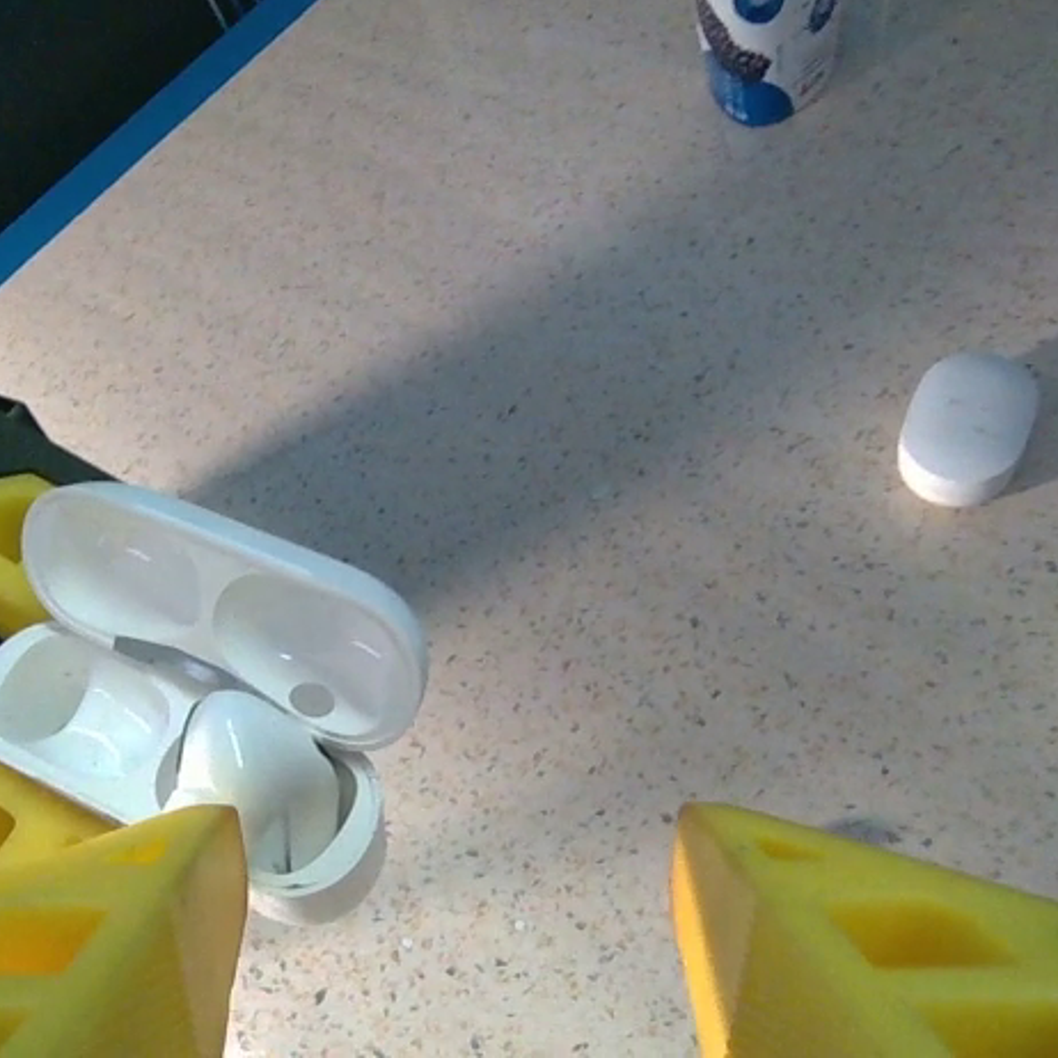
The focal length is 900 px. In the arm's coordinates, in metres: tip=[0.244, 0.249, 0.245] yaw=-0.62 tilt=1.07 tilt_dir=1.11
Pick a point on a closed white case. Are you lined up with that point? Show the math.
Closed white case: pixel (969, 427)
Where the gripper would land, going straight down: (670, 1025)
Error right in the image ~ 0.136 m
Error up in the image ~ 0.182 m
Image right, in the arm's axes = (cos(yaw), sin(yaw)) = (cos(-0.62), sin(-0.62)) = (0.814, -0.581)
Image up, in the arm's axes = (-sin(yaw), cos(yaw)) = (0.581, 0.814)
Move = error right * image right + error up * image up = 0.136 * (0.814, -0.581) + 0.182 * (0.581, 0.814) = (0.216, 0.069) m
New position = tip + move = (0.244, 0.249) + (0.216, 0.069) = (0.460, 0.318) m
Length of the move = sqrt(0.216**2 + 0.069**2) = 0.227 m
Lined up (within 0.02 m)? 0.227 >= 0.02, so no
